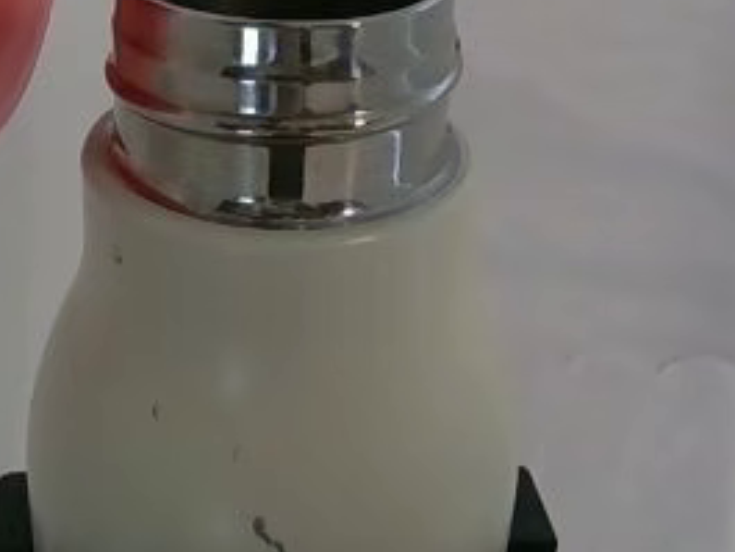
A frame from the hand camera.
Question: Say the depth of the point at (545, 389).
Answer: 50.0 cm

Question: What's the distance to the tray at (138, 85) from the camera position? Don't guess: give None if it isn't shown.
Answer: None

